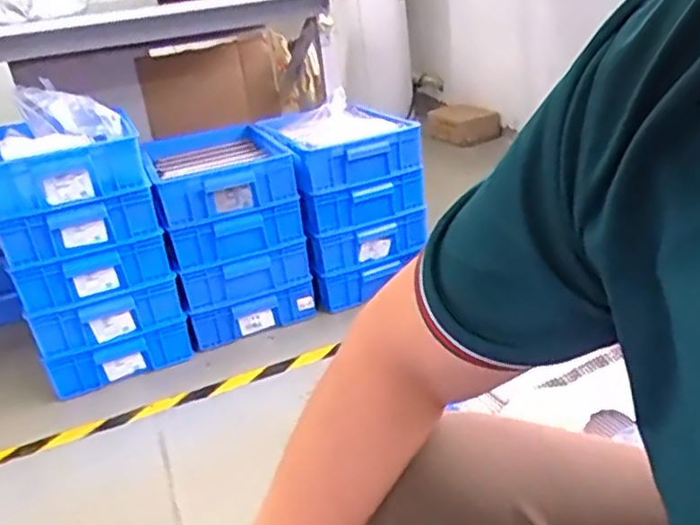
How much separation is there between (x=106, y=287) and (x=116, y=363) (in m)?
0.17

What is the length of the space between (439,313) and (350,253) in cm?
118.6

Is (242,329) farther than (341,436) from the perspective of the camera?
Yes

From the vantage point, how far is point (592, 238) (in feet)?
0.86

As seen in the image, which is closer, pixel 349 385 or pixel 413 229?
pixel 349 385

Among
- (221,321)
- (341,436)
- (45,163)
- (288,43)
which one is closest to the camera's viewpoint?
(341,436)

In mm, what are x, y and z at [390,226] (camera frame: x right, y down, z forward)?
(98, -88, 1562)

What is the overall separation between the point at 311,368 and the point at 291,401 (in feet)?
0.32

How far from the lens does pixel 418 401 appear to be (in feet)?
1.34

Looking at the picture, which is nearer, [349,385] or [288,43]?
[349,385]

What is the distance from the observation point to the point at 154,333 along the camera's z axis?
4.549 feet

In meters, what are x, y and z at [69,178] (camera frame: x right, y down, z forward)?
(-0.517, -0.155, 1.218)

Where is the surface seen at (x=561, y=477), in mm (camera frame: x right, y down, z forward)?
(142, 144, 429)

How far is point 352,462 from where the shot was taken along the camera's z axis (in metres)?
0.41

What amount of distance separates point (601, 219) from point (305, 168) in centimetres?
121.4

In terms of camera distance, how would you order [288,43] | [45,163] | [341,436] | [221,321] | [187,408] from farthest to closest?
1. [288,43]
2. [221,321]
3. [187,408]
4. [45,163]
5. [341,436]

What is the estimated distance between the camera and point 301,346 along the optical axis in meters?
1.52

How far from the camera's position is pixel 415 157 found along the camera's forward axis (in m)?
1.54

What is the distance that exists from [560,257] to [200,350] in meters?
1.26

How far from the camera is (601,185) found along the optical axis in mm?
253

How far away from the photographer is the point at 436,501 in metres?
0.42

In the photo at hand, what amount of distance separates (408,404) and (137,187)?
1.03 meters

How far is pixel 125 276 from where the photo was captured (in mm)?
1315
